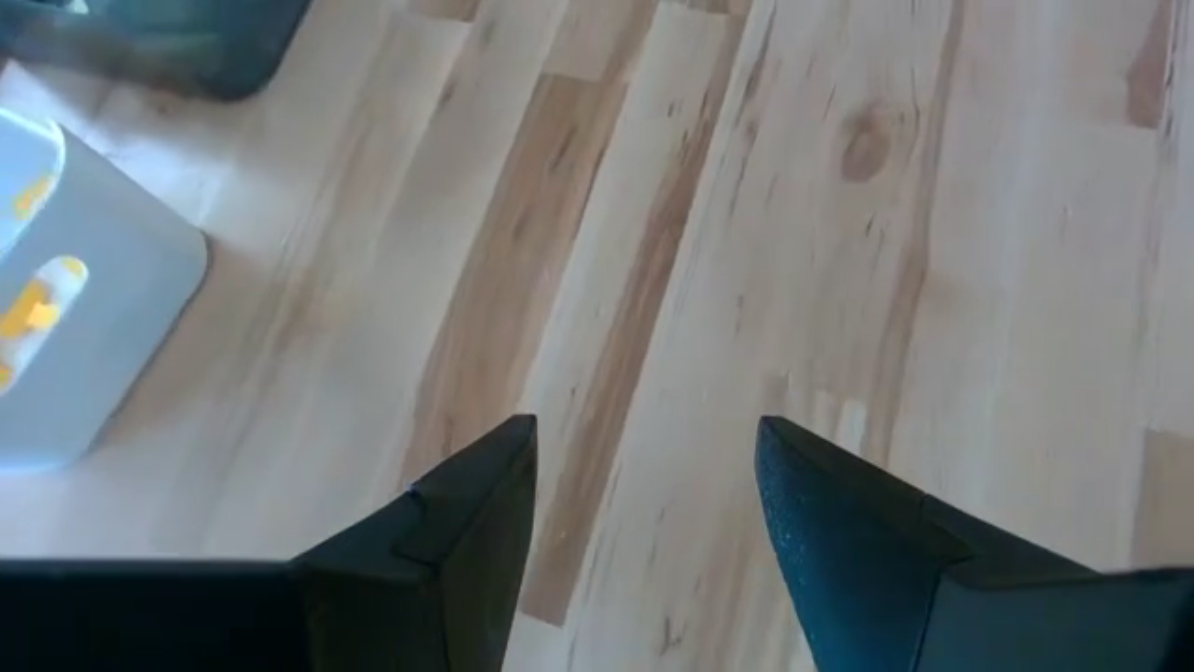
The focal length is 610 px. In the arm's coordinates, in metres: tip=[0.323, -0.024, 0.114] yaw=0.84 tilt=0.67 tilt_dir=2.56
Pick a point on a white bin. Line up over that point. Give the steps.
White bin: pixel (101, 252)
Spot straight below the gripper: (669, 493)
Gap right in the image ≈ -0.209 m
Gap up in the image ≈ 0.086 m
Image right, in the arm's axes = (cos(yaw), sin(yaw)) = (cos(0.84), sin(0.84)) = (0.667, 0.745)
Image up, in the arm's axes = (-sin(yaw), cos(yaw)) = (-0.745, 0.667)
Move = gap right × image right + gap up × image up = -0.209 × (0.667, 0.745) + 0.086 × (-0.745, 0.667) = (-0.203, -0.098) m
Goal = tip + move = (0.323, -0.024) + (-0.203, -0.098) = (0.120, -0.122) m
Length of the move = √((-0.203)² + (-0.098)²) = 0.225 m
Already lined up (within 0.02 m)? 0.225 ≥ 0.02, so no
